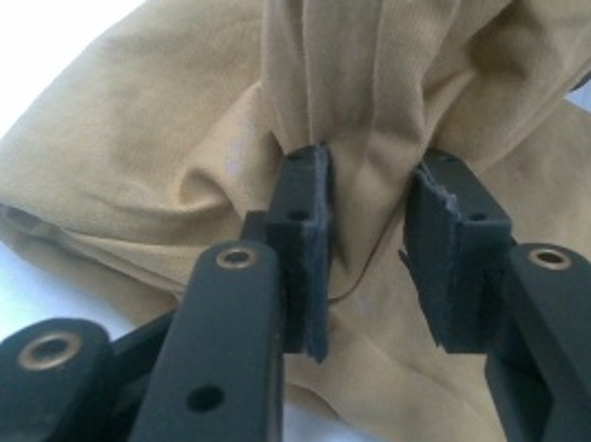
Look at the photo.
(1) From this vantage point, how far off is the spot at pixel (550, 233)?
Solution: 16.0 centimeters
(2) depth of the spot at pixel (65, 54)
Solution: 18.4 centimeters
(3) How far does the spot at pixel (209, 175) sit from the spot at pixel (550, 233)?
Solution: 11.8 centimeters
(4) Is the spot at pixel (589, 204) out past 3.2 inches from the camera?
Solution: yes
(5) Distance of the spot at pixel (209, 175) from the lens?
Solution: 11.5 centimeters
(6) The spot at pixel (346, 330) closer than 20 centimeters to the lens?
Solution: yes
